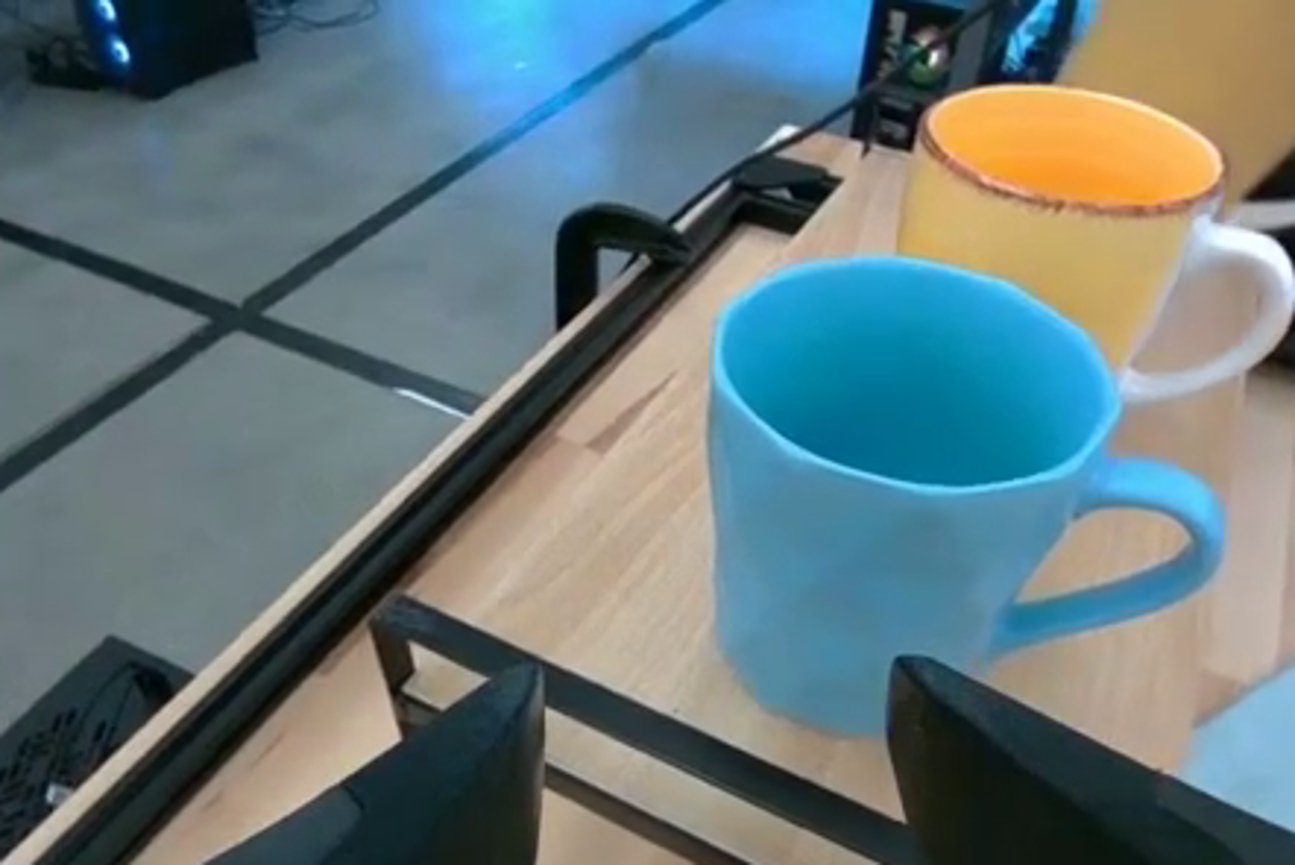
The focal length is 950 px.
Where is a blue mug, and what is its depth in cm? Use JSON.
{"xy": [912, 414], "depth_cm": 24.7}
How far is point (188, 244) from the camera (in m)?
2.338
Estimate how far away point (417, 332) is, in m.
2.091
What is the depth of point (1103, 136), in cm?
29.9
